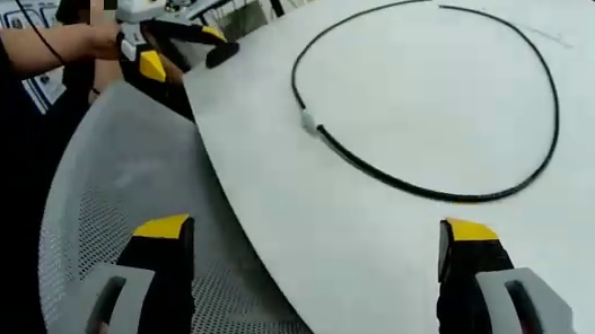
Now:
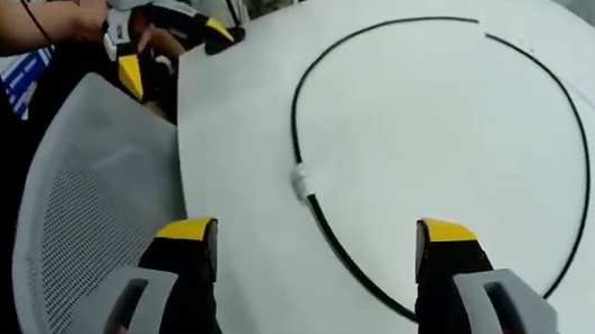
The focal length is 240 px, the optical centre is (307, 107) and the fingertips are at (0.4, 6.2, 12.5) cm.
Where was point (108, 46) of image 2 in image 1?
[128, 49]
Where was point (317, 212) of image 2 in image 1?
[328, 136]
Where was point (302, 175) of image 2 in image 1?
[308, 114]
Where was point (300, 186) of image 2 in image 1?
[309, 122]
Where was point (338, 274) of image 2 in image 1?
[354, 176]
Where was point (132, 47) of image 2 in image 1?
[150, 47]
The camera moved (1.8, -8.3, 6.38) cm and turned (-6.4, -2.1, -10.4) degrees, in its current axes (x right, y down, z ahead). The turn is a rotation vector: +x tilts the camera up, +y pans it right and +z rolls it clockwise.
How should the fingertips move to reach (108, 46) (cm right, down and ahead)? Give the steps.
In image 1: (128, 49)
Lens distortion: too large to triangulate
Depth ≈ 18.9 cm
Right of the camera ≈ -21.9 cm
Down from the camera ≈ -6.7 cm
From the fingertips = (right, down, depth) - fingertips = (-21.9, -6.7, 18.9) - (0.4, 6.2, 12.5) = (-22.3, -12.9, 6.4) cm
Between the fingers? no
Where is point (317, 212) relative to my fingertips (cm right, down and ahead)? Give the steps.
In image 1: (328, 136)
Lens distortion: too large to triangulate
Depth ≈ 19.4 cm
Right of the camera ≈ 0.9 cm
Down from the camera ≈ 9.2 cm
From the fingertips = (right, down, depth) - fingertips = (0.9, 9.2, 19.4) - (0.4, 6.2, 12.5) = (0.5, 3.0, 6.9) cm
Between the fingers? no
